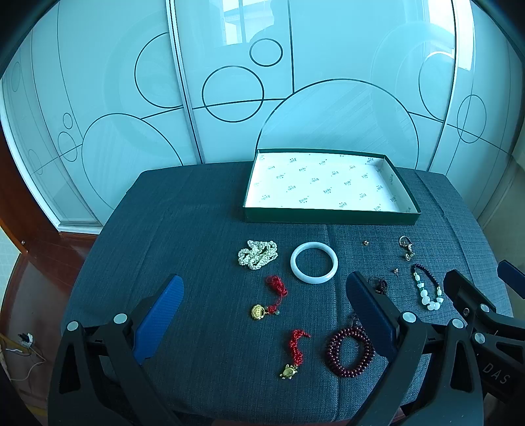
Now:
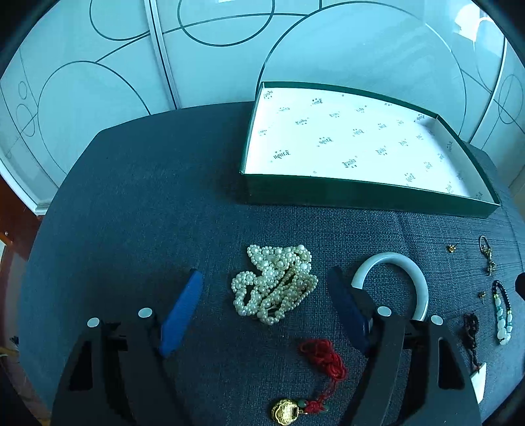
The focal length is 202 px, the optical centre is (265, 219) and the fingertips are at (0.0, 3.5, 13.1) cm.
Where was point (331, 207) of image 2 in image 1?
[288, 223]
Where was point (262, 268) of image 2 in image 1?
[252, 247]
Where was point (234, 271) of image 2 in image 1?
[239, 250]
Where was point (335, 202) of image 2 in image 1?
[291, 220]
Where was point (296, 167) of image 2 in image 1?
[272, 203]
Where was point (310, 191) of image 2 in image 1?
[278, 215]
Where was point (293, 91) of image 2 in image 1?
[278, 154]
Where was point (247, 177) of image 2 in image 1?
[245, 209]
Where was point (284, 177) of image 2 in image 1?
[265, 208]
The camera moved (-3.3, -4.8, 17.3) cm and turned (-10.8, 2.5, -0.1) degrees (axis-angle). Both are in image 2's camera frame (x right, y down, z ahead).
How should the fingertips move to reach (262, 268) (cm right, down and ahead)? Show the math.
In image 1: (252, 247)
Lens distortion: small
With the camera's turn undone = (252, 247) rotated by (10.8, -2.5, 0.1) degrees = (243, 209)
Disparity in y = 209 - 268 = -59 px
Pixels from centre = 209 - 219 = -10 px
Depth = (focal length * move down - pixels from centre * move ahead) / disparity = (202 * (-4.8) - (-10) * 17.3) / (-59) = (-969.6 - (-173)) / (-59) = -796.6 / (-59) = 13.5 cm
Right of the camera = (x - centre x) * depth / focal length = (262 - 265) * 13.5 / 202 = -0.2 cm
Down from the camera = (y - centre y) * depth / focal length = (268 - 219) * 13.5 / 202 = 3.3 cm
From the fingertips = (right, down, depth) - fingertips = (-0.2, 3.3, 13.5) - (0.0, 3.5, 13.1) = (-0.2, -0.2, 0.4) cm
If I closed now, would that point be between the fingertips? yes
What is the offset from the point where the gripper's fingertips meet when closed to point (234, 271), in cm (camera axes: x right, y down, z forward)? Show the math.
In image 1: (239, 250)
Lens distortion: small
With the camera's turn undone = (239, 250) rotated by (10.8, -2.5, 0.1) degrees = (230, 212)
Disparity in y = 212 - 271 = -59 px
Pixels from centre = 212 - 219 = -7 px
Depth = (focal length * move down - pixels from centre * move ahead) / disparity = (202 * (-4.8) - (-7) * 17.3) / (-59) = (-969.6 - (-121.1)) / (-59) = -848.5 / (-59) = 14.4 cm
Right of the camera ≈ -2.2 cm
Down from the camera ≈ 3.9 cm
From the fingertips = (right, down, depth) - fingertips = (-2.2, 3.9, 14.4) - (0.0, 3.5, 13.1) = (-2.2, 0.4, 1.3) cm
If I closed now, would that point be between the fingertips? maybe
